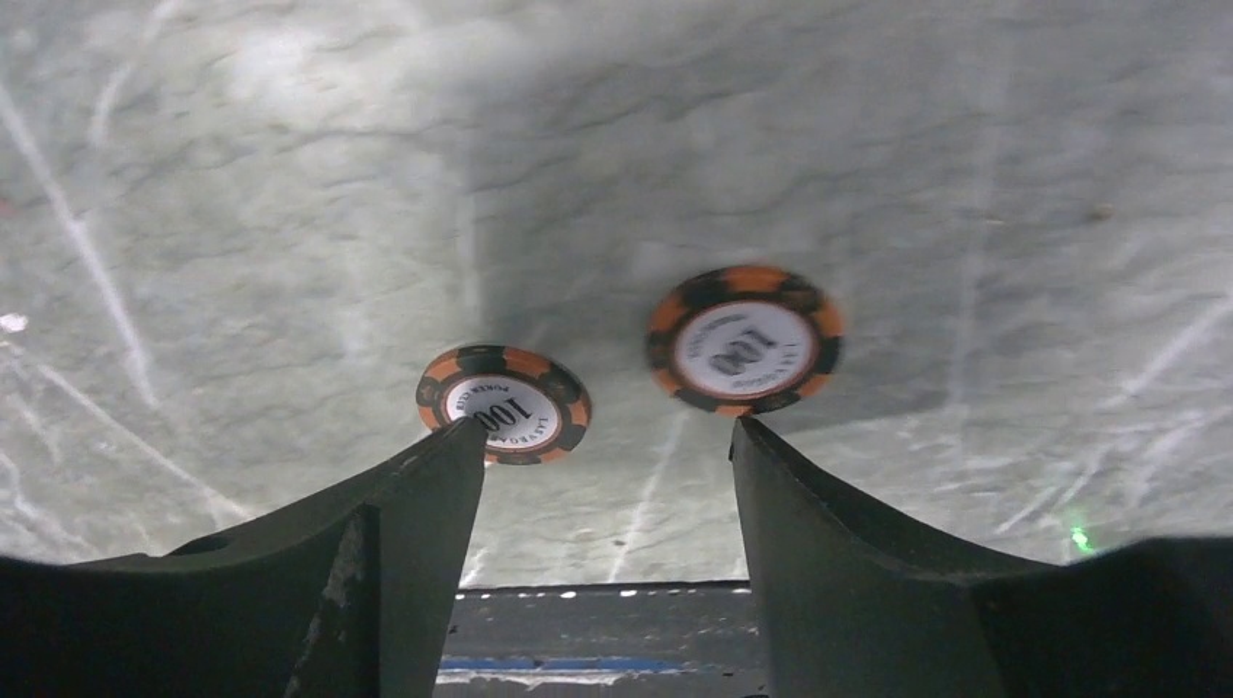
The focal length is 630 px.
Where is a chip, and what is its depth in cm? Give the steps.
Pixel: (746, 326)
Endpoints: (647, 341), (841, 341)
Size in the image = 841 - 647 = 194 px
Actual size ~ 3.9 cm
Depth = focal length * actual size / size in the image = 630 * 3.9 / 194 = 12.7 cm
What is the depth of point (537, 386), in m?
0.141
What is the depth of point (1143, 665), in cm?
3.4
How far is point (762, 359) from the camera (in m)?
0.131
